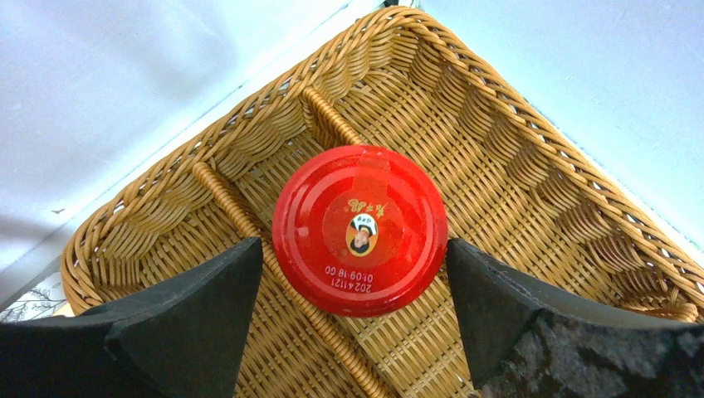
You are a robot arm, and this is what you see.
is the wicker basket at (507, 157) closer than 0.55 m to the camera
yes
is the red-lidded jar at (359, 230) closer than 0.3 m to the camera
yes
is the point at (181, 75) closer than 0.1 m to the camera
no
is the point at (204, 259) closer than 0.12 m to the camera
no
